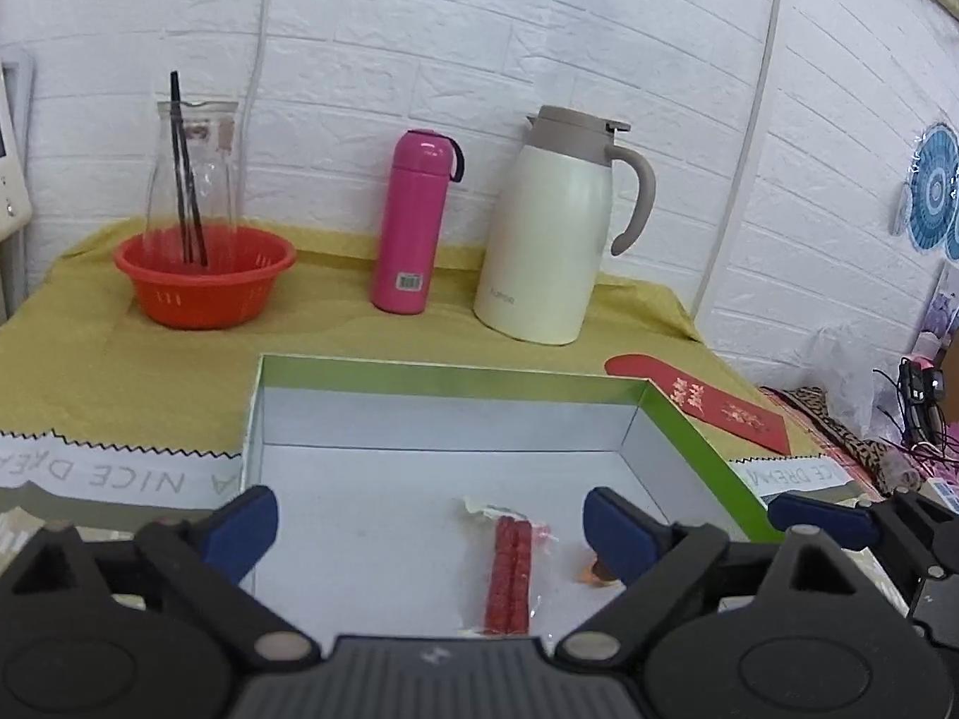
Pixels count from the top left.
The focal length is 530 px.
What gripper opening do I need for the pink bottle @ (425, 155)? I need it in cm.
Approximately 6.2 cm
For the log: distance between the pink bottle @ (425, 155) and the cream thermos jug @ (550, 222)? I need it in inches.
Approximately 5.8 in
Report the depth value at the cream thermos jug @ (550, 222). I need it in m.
Approximately 0.531 m
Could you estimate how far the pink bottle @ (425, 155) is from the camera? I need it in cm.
Approximately 50.8 cm
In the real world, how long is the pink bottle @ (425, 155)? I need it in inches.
Approximately 7.9 in
